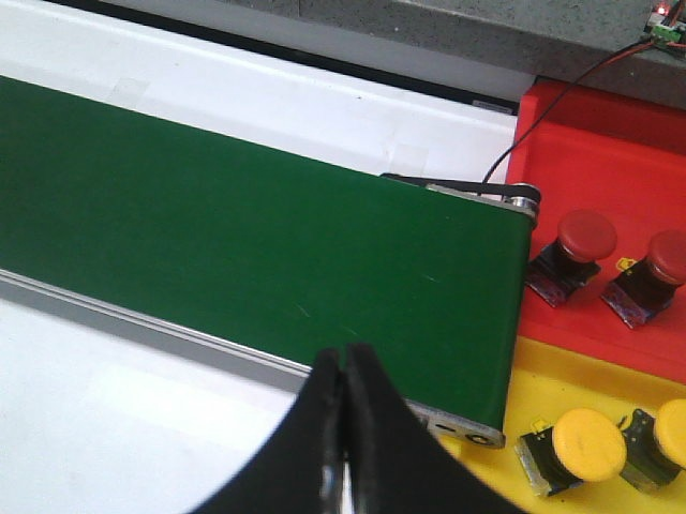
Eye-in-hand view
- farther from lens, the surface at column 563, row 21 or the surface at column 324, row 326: the surface at column 563, row 21
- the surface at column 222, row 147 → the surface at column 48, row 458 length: 9.3 inches
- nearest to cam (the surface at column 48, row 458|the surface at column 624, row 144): the surface at column 48, row 458
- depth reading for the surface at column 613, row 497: 13.3 inches
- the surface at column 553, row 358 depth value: 14.2 inches
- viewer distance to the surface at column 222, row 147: 15.2 inches
